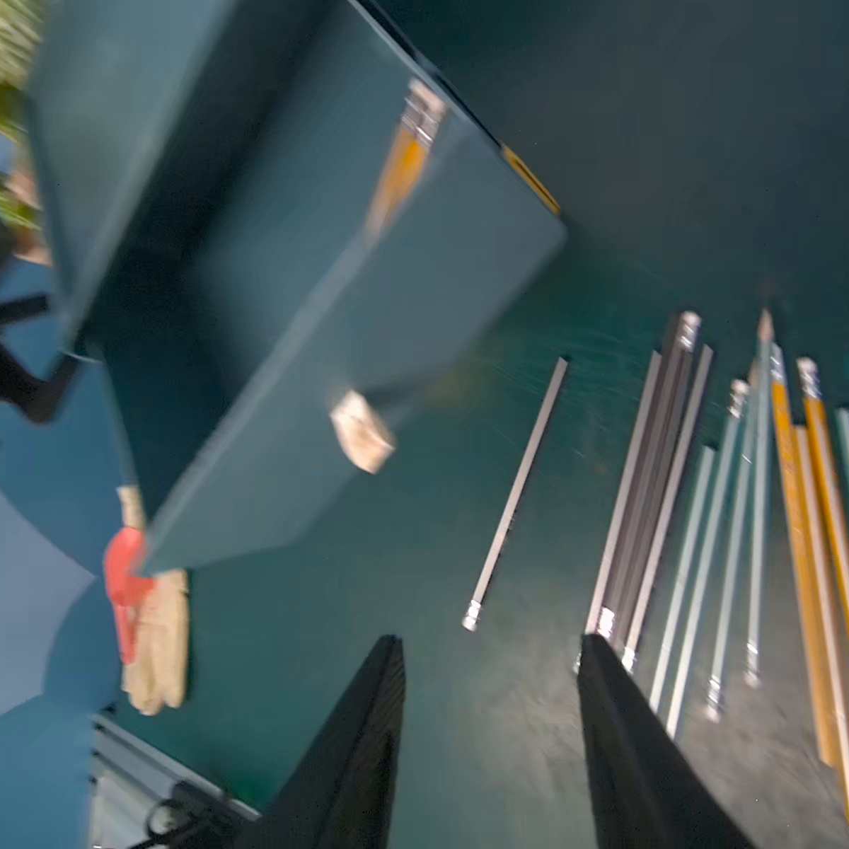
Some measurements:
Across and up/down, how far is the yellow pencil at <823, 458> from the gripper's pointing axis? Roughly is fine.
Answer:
You'd move 0.17 meters right and 0.04 meters down.
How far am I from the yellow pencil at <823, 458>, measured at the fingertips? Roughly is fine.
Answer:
It measures 0.22 meters.
